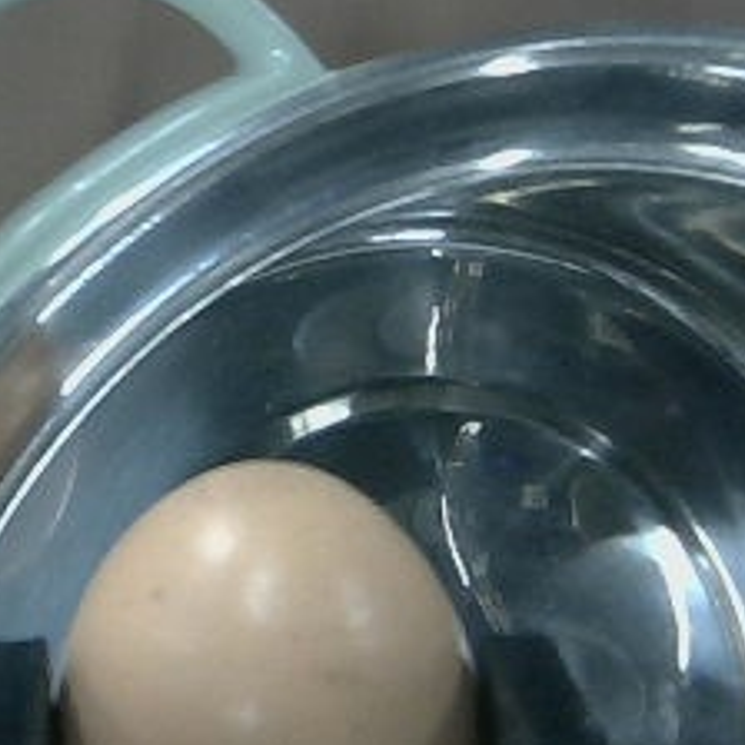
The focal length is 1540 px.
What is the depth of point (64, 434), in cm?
19.9
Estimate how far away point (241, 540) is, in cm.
15.4
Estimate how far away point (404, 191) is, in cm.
20.5
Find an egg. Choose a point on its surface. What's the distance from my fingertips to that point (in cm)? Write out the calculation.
Where the fingertips would meet: pixel (261, 737), depth ≈ 16.0 cm
Egg: pixel (271, 680), depth ≈ 14.4 cm
Ahead = object depth - fingertip depth = 14.4 - 16.0 = -1.6 cm
Right of the fingertips ≈ 0.0 cm
Down from the fingertips ≈ -1.1 cm
Straight-line distance = sqrt(ahead^2 + right^2 + down^2) = sqrt((-1.6)^2 + 0.0^2 + (-1.1)^2) = 1.9 cm
